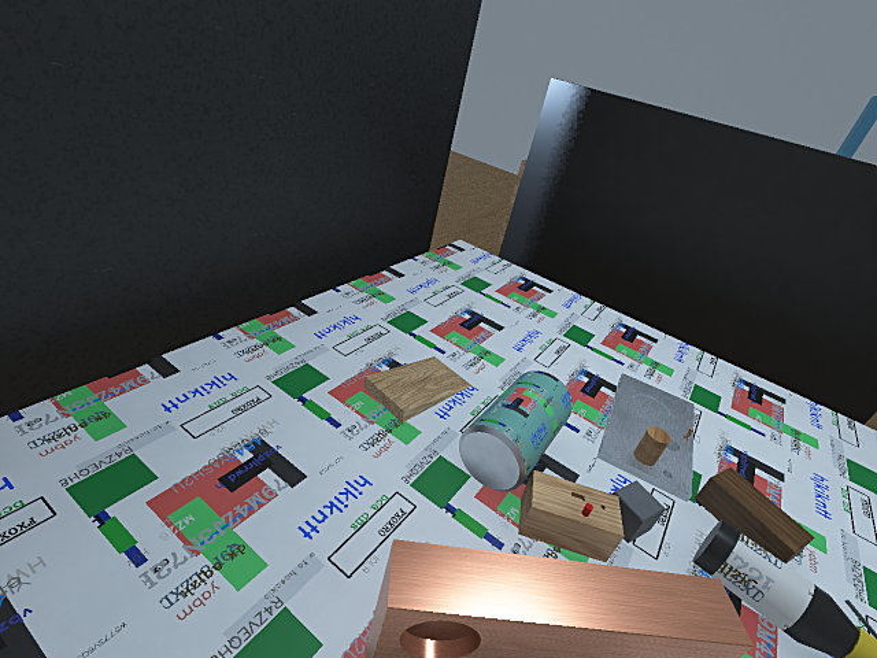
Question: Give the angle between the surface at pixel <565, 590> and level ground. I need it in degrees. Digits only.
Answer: 0

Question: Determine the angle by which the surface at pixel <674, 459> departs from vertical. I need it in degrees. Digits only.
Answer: 90

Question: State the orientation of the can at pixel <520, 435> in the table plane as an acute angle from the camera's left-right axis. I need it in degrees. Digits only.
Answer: 55

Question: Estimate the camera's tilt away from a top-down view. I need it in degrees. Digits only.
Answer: 58

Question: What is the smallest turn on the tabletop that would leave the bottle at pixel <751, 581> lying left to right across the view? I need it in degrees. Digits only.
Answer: 44

